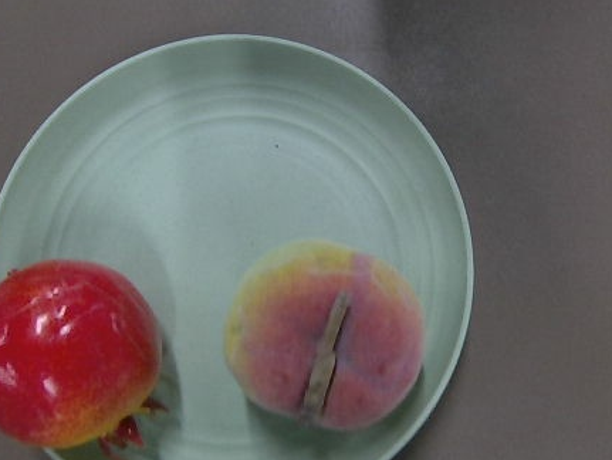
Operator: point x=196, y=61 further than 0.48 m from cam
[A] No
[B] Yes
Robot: A
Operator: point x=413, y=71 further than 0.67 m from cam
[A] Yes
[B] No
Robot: B
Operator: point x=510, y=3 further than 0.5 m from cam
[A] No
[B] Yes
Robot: A
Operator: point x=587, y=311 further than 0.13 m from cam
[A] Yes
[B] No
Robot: A
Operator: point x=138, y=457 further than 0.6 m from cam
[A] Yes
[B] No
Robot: B
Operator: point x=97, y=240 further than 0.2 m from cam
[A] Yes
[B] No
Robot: A
